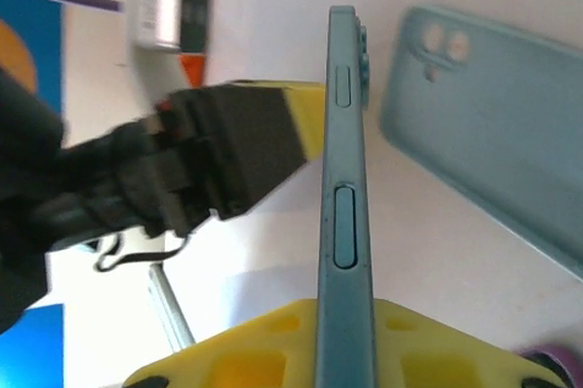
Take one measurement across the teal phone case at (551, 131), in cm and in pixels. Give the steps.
Physical span ≈ 7.7 cm
Edges: (520, 234), (576, 50)
Span in pixels = √((576 - 520)² + (234 - 50)²) = 192 px
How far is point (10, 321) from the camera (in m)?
0.26
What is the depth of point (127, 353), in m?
0.83
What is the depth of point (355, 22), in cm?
13.4
